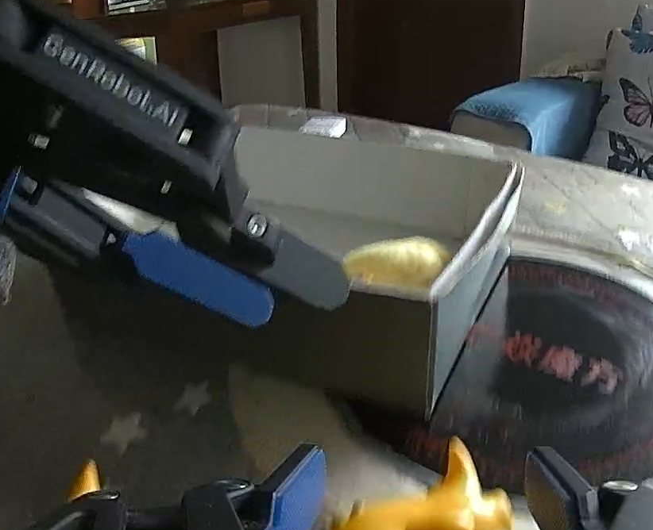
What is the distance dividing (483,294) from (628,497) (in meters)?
0.269

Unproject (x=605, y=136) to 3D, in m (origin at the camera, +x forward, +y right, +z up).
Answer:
(1.470, 0.754, 0.371)

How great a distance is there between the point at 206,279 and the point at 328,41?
2.532m

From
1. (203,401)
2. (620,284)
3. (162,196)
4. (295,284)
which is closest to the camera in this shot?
(162,196)

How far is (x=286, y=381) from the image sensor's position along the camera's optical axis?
0.310 m

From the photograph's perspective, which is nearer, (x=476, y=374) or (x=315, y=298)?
(x=315, y=298)

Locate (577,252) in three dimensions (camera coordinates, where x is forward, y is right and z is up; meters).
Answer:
(0.420, 0.190, 0.011)

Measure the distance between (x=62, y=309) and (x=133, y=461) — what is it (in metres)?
0.169

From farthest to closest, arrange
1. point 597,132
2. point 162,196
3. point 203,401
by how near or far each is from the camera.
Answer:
point 597,132, point 203,401, point 162,196

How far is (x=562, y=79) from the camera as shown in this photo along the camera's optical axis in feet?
5.103

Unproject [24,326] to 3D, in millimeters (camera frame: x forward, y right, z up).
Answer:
(373, -213, -38)

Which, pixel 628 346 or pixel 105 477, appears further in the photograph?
pixel 628 346

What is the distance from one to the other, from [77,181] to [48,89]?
3.3 cm

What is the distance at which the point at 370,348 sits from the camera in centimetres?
26.9

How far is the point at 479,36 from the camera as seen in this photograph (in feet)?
7.258

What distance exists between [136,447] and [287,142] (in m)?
0.275

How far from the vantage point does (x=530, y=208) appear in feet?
1.616

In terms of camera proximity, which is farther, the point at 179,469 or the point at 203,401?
the point at 203,401

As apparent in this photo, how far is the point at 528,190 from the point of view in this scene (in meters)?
0.526

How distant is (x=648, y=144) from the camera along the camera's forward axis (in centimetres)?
139.2

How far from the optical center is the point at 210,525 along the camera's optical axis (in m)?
0.079

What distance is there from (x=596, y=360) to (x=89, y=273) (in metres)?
0.268

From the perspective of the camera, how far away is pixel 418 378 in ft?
0.869
